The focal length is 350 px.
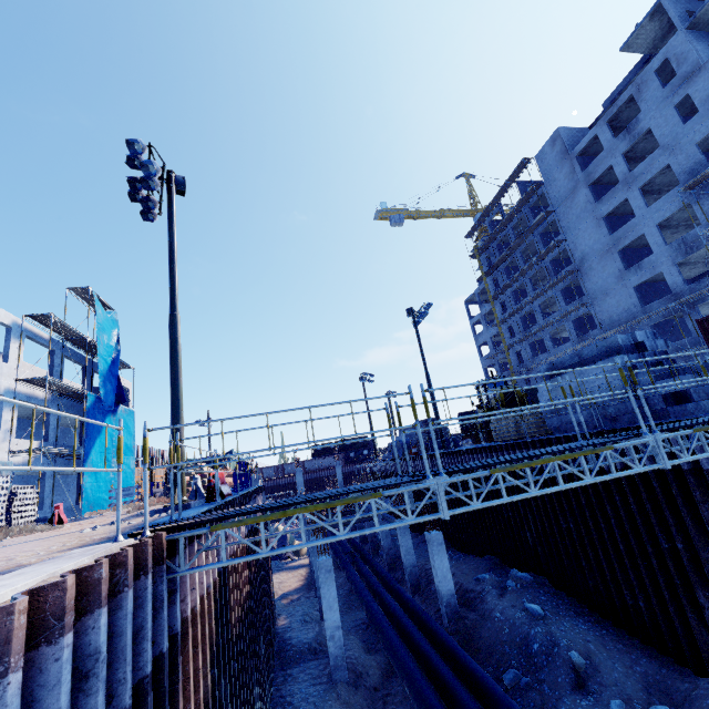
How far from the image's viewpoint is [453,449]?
2312 centimetres

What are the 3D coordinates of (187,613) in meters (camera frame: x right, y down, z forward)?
(-2.33, 3.61, 4.95)

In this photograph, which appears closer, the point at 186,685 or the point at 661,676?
the point at 186,685

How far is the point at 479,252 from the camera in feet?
184

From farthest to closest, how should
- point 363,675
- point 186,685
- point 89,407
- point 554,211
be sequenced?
point 554,211
point 89,407
point 363,675
point 186,685

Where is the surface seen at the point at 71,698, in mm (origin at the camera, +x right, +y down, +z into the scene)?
(-2049, 2490, 2566)

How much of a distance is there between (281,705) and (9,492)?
13.0m

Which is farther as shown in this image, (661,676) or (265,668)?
(265,668)

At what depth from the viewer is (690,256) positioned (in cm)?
2942

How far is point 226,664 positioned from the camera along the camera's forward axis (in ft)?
22.4

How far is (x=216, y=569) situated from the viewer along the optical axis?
6879mm

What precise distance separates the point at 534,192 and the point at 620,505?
1724 inches

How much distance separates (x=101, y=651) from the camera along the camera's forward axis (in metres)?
2.79

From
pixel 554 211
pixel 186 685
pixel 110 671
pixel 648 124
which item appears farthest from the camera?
pixel 554 211

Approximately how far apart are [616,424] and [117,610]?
45.9ft

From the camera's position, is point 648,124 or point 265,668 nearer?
point 265,668

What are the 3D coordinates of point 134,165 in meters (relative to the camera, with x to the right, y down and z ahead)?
(-7.46, -6.41, 12.02)

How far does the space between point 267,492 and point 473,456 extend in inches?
2119

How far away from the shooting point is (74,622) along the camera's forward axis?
2.70m

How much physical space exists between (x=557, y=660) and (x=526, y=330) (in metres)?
43.8

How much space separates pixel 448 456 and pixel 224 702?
18.8m

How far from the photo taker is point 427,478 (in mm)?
5184

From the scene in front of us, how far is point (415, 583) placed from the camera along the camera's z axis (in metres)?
19.6
